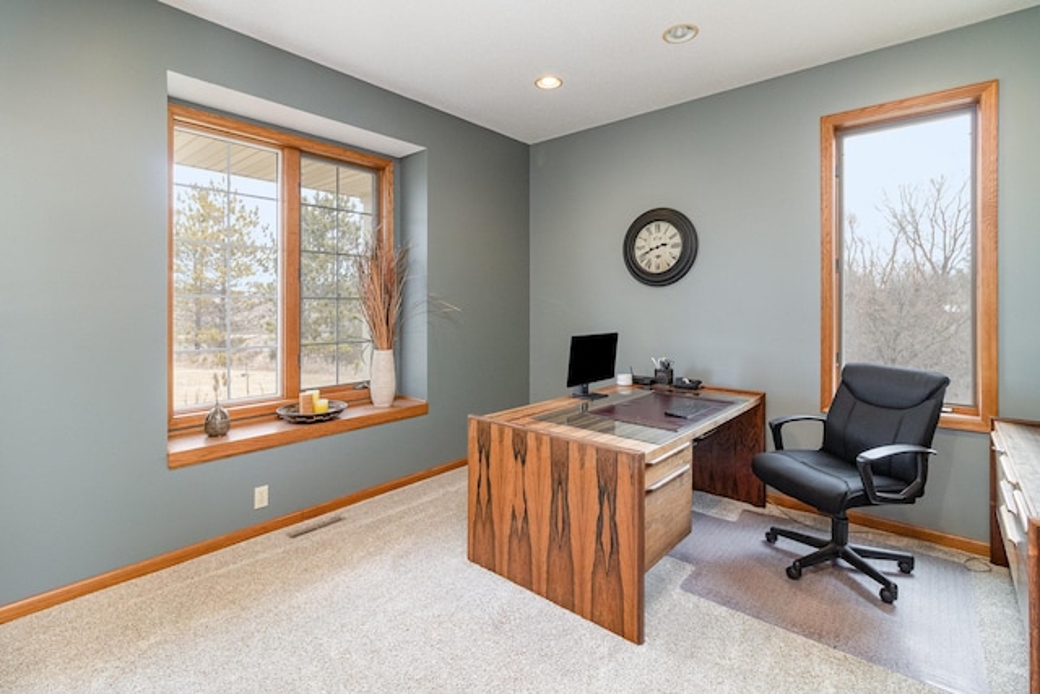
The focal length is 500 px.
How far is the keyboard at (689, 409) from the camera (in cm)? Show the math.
Opposite edges: (665, 411), (721, 408)
Real size ≈ 30.1 cm
Size in the image = sqrt((721 - 665)^2 + (411 - 408)^2) = 56 px
Depth = focal length * real size / size in the image = 500 * 30.1 / 56 = 268.8 cm
